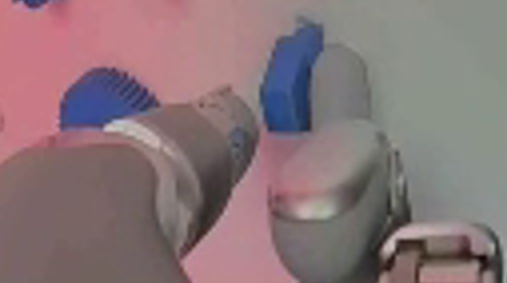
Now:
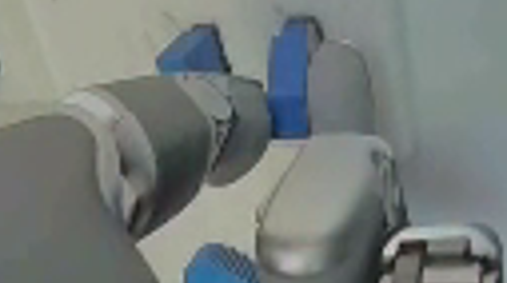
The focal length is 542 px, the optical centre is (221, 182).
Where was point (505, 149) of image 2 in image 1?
out of view
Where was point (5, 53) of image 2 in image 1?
out of view
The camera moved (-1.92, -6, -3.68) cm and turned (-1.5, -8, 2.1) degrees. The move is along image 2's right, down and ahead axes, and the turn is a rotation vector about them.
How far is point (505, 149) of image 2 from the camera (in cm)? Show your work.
Same point in image 1: out of view, so can't triangulate
Estimated depth ≈ 13.1 cm
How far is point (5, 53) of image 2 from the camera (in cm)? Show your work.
Same point in image 1: out of view, so can't triangulate
Estimated depth ≈ 25.0 cm
